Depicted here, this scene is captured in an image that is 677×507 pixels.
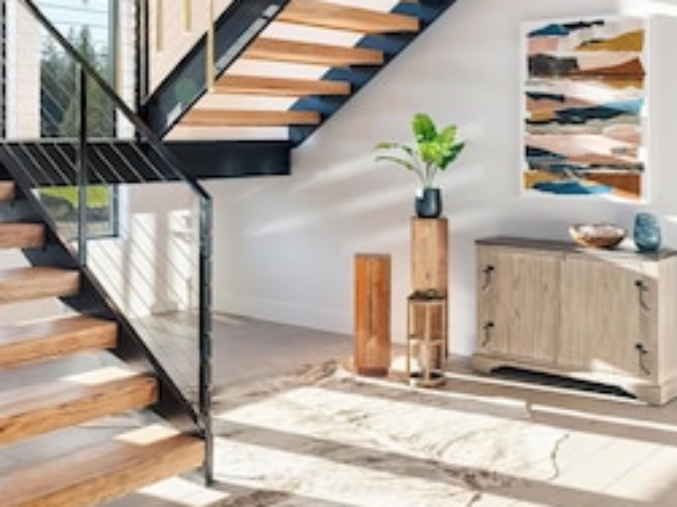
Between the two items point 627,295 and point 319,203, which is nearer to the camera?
point 627,295

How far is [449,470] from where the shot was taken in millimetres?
4055

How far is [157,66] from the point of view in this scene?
6616 mm

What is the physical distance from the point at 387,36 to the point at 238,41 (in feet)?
3.89

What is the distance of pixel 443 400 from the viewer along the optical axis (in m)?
5.08

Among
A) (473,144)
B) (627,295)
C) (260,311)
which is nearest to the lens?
(627,295)

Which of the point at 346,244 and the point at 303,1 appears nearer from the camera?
the point at 303,1

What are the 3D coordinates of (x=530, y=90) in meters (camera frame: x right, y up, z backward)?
(1.10, 0.94, -5.47)

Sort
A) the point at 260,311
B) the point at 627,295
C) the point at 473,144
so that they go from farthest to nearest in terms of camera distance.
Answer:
the point at 260,311 → the point at 473,144 → the point at 627,295

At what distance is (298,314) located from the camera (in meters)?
6.96

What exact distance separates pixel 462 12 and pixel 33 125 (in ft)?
9.92

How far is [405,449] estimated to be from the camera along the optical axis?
4335mm

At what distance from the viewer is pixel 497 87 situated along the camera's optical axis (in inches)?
223

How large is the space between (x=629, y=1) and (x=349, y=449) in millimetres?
2738

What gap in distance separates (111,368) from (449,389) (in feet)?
6.16

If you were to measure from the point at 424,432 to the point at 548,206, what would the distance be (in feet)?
5.42

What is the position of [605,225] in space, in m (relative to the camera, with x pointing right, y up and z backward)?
(1.45, 0.16, -5.22)

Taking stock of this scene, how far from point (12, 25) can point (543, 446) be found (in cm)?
446

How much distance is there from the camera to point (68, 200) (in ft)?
22.8

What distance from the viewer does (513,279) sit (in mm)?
5336

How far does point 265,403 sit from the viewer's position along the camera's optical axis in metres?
5.05

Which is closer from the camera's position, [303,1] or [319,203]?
[303,1]

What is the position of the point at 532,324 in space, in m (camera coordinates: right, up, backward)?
(1.05, -0.38, -5.29)
